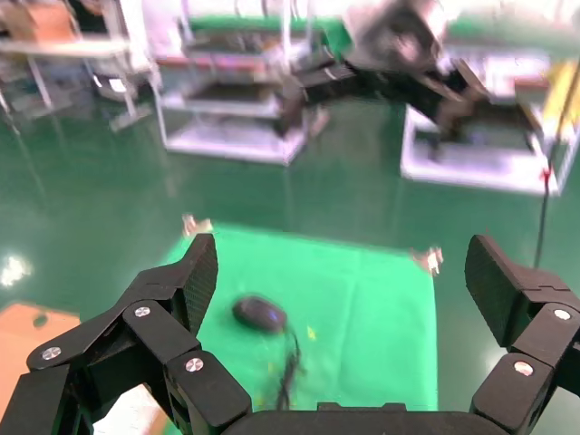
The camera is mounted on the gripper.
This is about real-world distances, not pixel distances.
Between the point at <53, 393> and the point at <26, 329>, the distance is 29.0 inches.
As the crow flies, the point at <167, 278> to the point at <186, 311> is 0.5 inches.
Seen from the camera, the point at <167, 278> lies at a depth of 5.0 inches.
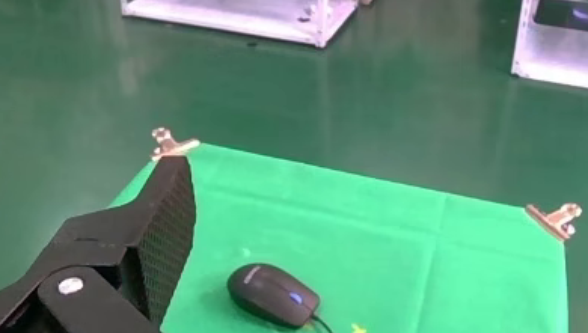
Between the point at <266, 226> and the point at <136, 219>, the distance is 28.3 inches.
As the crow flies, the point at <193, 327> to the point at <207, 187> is 9.5 inches.
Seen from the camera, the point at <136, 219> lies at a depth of 5.2 inches.
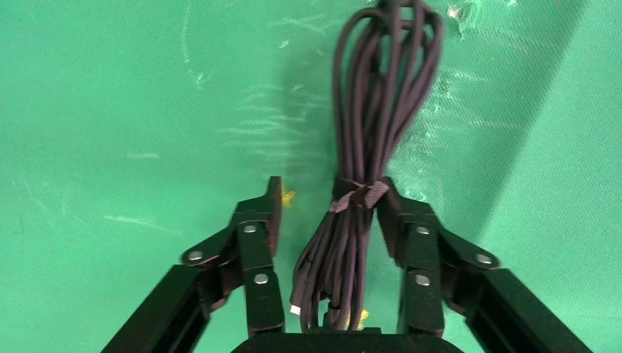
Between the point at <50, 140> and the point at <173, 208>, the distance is 3.2 inches.
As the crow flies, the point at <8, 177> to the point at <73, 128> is 2.2 inches.
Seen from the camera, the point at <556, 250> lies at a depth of 7.0 inches.
